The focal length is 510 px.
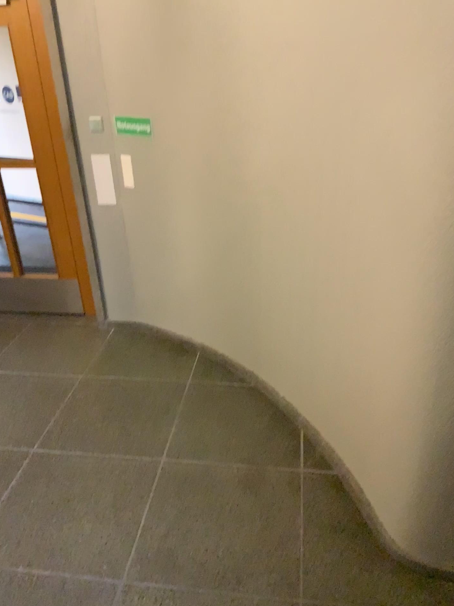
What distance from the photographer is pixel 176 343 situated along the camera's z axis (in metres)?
3.71

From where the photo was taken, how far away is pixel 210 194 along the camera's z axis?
2.97 m

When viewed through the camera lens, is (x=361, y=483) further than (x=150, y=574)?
Yes

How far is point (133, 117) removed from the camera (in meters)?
3.12

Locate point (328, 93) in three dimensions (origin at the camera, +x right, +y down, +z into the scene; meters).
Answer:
(0.40, -0.83, 2.01)

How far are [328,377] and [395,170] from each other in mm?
1126

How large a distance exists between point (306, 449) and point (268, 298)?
84 centimetres

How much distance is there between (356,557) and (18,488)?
1654 mm

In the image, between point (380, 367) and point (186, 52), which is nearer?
point (380, 367)

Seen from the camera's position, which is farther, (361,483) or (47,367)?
(47,367)

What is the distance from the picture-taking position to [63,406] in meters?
3.13

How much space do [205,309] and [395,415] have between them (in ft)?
5.52

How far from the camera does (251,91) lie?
245 centimetres

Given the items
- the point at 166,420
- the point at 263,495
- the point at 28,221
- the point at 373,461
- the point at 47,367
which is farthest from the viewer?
the point at 28,221

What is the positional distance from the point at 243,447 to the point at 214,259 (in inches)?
44.2

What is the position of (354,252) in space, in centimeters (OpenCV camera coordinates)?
(52, -21, 206)

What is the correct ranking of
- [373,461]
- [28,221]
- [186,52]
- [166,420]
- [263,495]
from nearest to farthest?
[373,461] → [263,495] → [186,52] → [166,420] → [28,221]

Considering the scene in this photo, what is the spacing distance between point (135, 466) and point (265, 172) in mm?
1649

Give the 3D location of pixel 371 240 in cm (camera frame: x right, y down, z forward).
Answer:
(55, -24, 193)

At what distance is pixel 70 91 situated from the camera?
10.5 ft

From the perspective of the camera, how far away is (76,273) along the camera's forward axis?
3.92 meters

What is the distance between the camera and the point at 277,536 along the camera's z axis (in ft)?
7.47

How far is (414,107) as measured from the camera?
155 cm
